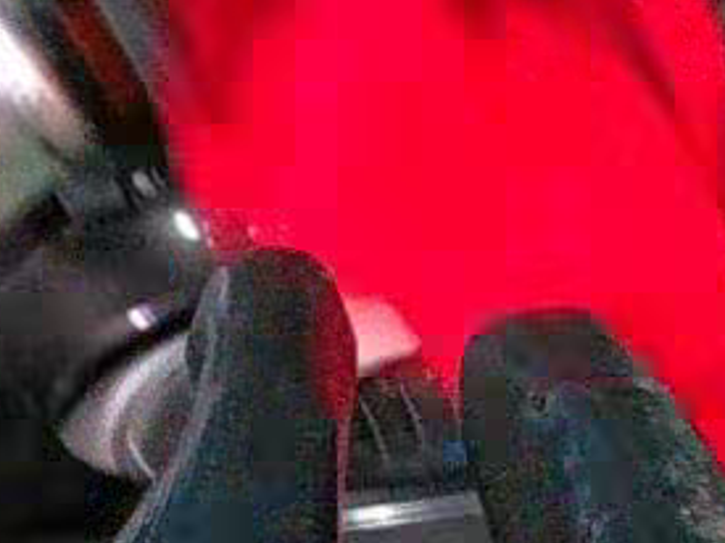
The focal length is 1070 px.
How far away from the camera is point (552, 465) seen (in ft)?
0.24

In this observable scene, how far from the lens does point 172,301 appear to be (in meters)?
0.85

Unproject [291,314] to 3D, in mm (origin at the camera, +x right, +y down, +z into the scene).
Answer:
(-6, 4, 92)

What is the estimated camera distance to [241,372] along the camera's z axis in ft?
0.27

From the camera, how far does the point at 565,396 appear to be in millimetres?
78

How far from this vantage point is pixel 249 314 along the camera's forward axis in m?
0.09

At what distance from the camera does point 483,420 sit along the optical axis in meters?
0.09

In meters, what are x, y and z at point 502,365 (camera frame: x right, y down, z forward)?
(0.011, 0.008, 0.089)

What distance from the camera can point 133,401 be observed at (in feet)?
2.47

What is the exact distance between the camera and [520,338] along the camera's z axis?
3.63 inches

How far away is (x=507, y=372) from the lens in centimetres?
8.7

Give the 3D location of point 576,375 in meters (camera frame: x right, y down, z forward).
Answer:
(0.016, 0.008, 0.081)
